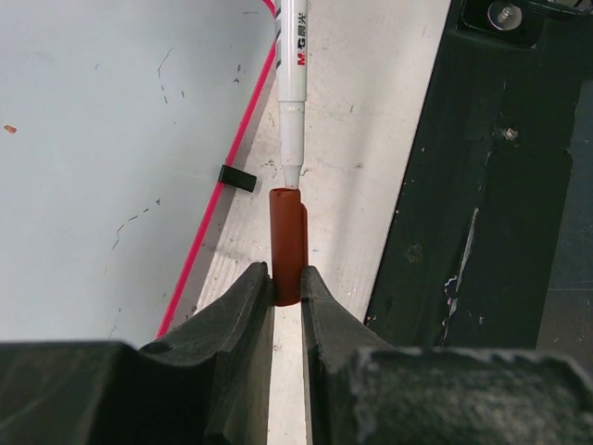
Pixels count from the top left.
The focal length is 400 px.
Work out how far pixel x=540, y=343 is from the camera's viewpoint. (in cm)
Somewhere near 30.6 cm.
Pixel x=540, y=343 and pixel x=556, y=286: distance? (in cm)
Approximately 4.7 cm.
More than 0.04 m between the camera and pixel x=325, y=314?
Yes
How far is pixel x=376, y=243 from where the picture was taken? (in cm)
It's roughly 31.8 cm from the lens.
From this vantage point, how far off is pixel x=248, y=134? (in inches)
12.8 in, roughly.
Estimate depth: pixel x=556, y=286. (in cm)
I'd say 31.3 cm.
